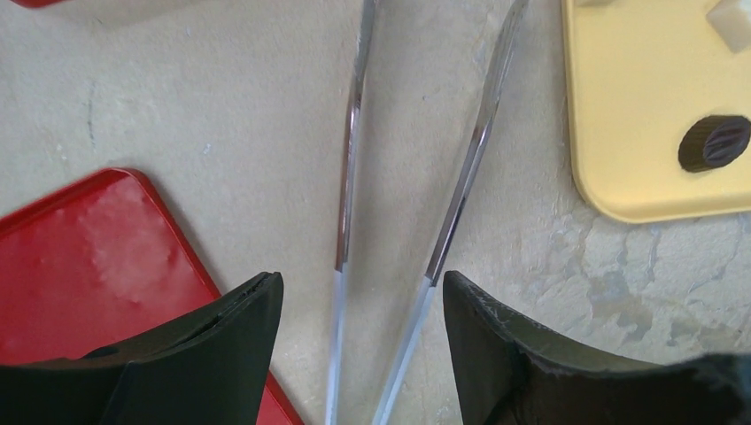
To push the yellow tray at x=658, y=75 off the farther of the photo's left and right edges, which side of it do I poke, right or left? right
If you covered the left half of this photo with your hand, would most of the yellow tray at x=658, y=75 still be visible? yes
